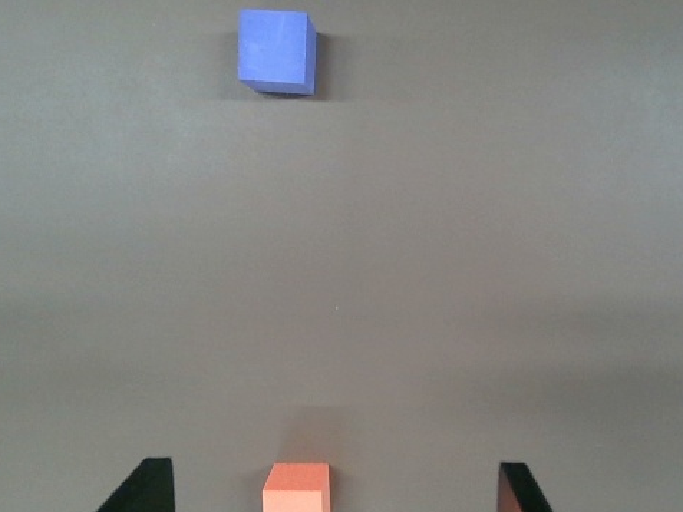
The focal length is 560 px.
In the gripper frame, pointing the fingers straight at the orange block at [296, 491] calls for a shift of 7 cm left and 21 cm down.
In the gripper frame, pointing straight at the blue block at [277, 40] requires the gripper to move up.
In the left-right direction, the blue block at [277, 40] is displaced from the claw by 7 cm left.
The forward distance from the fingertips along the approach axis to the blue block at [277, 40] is 35 cm.
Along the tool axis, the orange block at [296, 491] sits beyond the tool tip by 37 cm.
